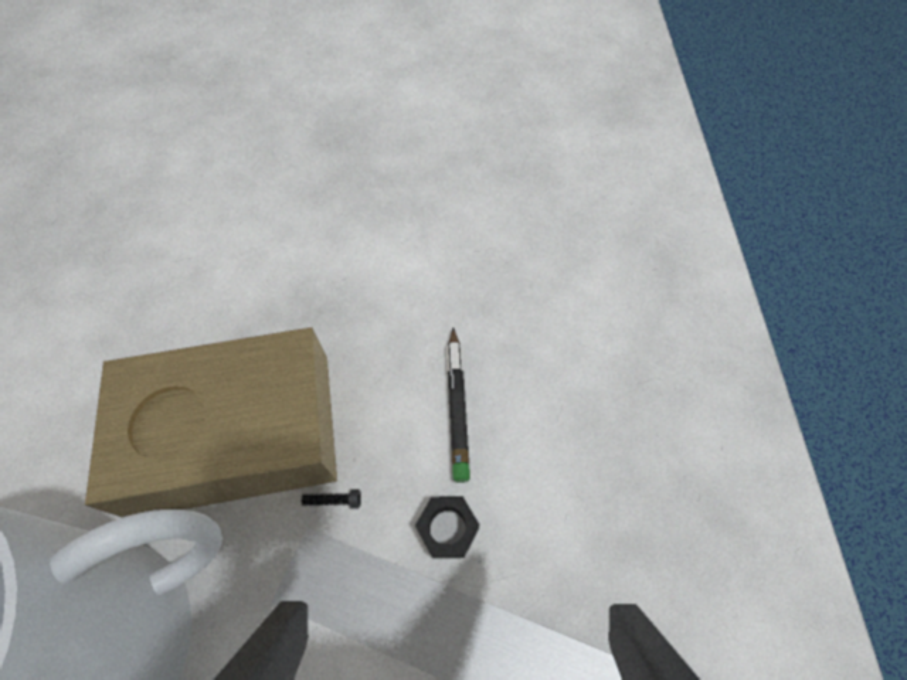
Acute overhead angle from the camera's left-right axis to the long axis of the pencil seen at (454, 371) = 87 deg
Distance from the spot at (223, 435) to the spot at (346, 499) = 2.5 inches
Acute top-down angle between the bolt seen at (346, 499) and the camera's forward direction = 89 deg
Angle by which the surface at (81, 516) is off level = 0 deg
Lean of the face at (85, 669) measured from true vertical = 0 deg
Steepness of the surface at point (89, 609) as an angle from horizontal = 90 deg
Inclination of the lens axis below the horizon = 62 deg
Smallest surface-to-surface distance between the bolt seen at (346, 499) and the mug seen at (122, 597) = 1.6 inches
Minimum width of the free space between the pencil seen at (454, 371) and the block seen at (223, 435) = 2.2 inches
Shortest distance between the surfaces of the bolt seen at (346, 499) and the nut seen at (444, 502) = 1.1 inches
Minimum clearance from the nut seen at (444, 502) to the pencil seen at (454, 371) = 0.3 inches
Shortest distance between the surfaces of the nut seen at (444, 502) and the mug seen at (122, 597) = 3.2 inches
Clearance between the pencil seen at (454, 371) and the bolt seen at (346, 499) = 1.8 inches
